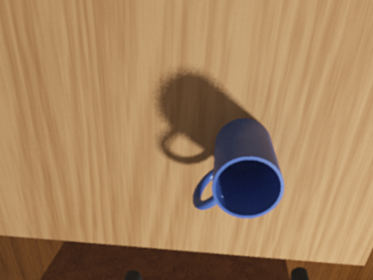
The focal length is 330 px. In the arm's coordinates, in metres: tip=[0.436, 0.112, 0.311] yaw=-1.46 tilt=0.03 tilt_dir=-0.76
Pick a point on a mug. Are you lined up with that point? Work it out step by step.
Mug: pixel (242, 179)
Spot straight below the gripper: (222, 87)
Offset right in the picture ≈ 0.018 m
Offset up in the picture ≈ -0.100 m
Picture right, in the arm's axes = (cos(yaw), sin(yaw)) = (cos(-1.46), sin(-1.46)) = (0.111, -0.994)
Picture up, in the arm's axes = (-sin(yaw), cos(yaw)) = (0.994, 0.111)
Move = offset right × picture right + offset up × picture up = 0.018 × (0.111, -0.994) + (-0.100) × (0.994, 0.111) = (-0.097, -0.029) m
Goal = tip + move = (0.436, 0.112) + (-0.097, -0.029) = (0.339, 0.083) m
Length of the move = √((-0.097)² + (-0.029)²) = 0.101 m
Lined up (within 0.02 m)? 0.101 ≥ 0.02, so no
